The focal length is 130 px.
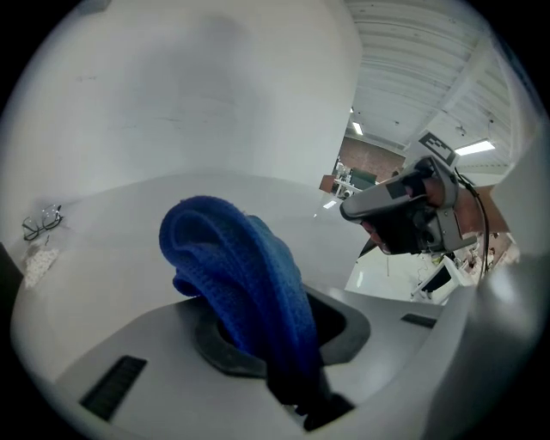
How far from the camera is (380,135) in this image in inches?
123.95

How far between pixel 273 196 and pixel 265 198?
0.097 ft

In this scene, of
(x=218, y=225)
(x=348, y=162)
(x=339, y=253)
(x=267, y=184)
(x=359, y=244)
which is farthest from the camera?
(x=348, y=162)

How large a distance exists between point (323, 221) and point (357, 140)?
5604mm

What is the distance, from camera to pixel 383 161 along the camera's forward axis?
360.5 cm

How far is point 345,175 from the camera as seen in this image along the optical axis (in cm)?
300.4

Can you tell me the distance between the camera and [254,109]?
431 millimetres

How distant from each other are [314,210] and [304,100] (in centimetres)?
70.0

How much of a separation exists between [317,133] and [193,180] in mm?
916

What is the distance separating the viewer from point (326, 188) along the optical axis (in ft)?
5.034

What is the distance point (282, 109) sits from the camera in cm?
52.1

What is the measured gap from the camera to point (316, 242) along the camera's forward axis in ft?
0.709

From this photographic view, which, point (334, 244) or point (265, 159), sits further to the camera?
point (265, 159)

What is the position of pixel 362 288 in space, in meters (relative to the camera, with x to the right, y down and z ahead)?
(1.244, 1.009, 1.515)

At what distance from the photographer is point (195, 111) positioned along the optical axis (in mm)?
293

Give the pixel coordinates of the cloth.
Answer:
(246, 278)

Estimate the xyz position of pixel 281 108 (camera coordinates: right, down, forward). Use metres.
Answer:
(0.030, -0.526, 0.514)

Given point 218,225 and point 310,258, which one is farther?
point 310,258
